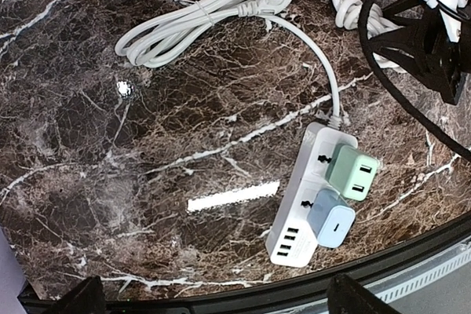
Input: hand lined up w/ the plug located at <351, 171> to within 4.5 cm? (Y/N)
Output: N
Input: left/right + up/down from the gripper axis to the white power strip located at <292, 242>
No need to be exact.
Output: Right by 8 cm, down by 11 cm
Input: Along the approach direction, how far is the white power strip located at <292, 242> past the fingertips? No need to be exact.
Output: 15 cm
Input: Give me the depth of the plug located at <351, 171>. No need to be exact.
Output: 21 cm
